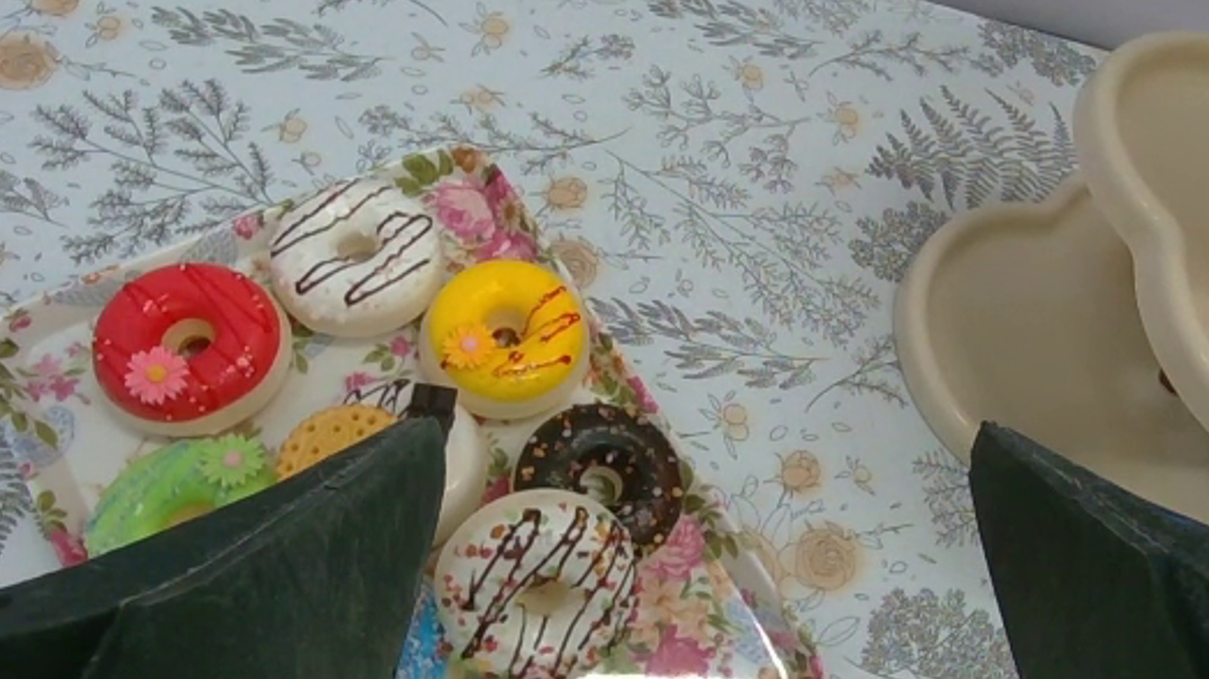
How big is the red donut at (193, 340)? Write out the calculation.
Actual span ≈ 6.5 cm
Opposite edges: (191, 264), (191, 433)
Span in pixels = 433 − 264 = 169 px
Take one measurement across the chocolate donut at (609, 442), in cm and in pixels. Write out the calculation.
Actual span ≈ 6.2 cm
Opposite edges: (538, 430), (680, 503)
Span in pixels = √((680 − 538)² + (503 − 430)²) = 160 px
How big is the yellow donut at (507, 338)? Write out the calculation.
Actual span ≈ 6.5 cm
Opposite edges: (424, 340), (588, 340)
Span in pixels = 588 − 424 = 164 px
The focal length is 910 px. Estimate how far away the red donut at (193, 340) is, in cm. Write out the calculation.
Depth = focal length × actual span ÷ span in pixels = 910 × 6.5 ÷ 169 = 35.0 cm
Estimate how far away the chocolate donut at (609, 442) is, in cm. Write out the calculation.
Depth = focal length × actual span ÷ span in pixels = 910 × 6.2 ÷ 160 = 35.3 cm
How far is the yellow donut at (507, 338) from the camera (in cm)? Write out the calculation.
Depth = focal length × actual span ÷ span in pixels = 910 × 6.5 ÷ 164 = 36.1 cm
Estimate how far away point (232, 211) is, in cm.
39.5
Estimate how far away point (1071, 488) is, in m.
0.112
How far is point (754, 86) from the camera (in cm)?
49.7
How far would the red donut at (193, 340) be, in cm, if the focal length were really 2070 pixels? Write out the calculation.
Depth = focal length × actual span ÷ span in pixels = 2070 × 6.5 ÷ 169 = 79.6 cm
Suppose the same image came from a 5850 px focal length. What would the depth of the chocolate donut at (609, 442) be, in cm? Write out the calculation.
Depth = focal length × actual span ÷ span in pixels = 5850 × 6.2 ÷ 160 = 226.7 cm
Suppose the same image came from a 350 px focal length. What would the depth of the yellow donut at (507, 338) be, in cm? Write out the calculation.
Depth = focal length × actual span ÷ span in pixels = 350 × 6.5 ÷ 164 = 13.9 cm
